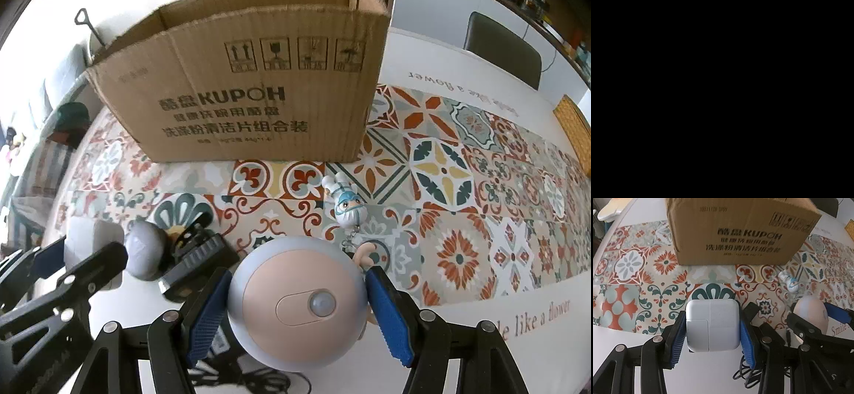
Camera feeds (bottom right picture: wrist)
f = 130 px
Input: What distance separates the lamp at (811, 314) from the camera?
[A] 12.4 cm [B] 55.6 cm [C] 33.7 cm [D] 20.5 cm
Output: [A]
Input: How much distance lies between the white charger at (712, 325) and the table at (705, 382), point to point?
[A] 13.6 cm [B] 25.0 cm
Output: [A]
Input: Compare the depth of the white charger at (712, 325) and the open cardboard box at (735, 225); which is closer to the camera?
[A] the open cardboard box [B] the white charger
Output: [B]
Input: Edge to edge, how wide is the white charger at (712, 325)?
[A] 1.9 cm [B] 0.4 cm [C] 0.9 cm [D] 4.1 cm
Output: [D]
